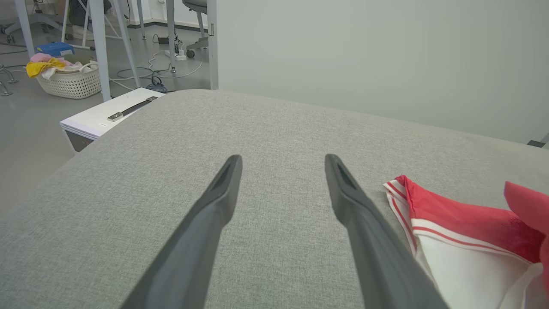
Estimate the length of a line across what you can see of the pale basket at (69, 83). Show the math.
True size: about 13.4 cm
Edge pixels: (67, 72), (73, 98)
Size in the image = sqrt((73 - 67)^2 + (98 - 72)^2) = 27 px
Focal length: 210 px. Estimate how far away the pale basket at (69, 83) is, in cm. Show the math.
Depth = focal length * true size / size in the image = 210 * 13.4 / 27 = 104.2 cm
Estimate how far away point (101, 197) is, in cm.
22.7
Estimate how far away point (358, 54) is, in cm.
61.6
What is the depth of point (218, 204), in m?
0.075
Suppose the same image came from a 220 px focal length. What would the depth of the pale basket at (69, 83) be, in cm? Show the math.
Depth = focal length * true size / size in the image = 220 * 13.4 / 27 = 109.2 cm
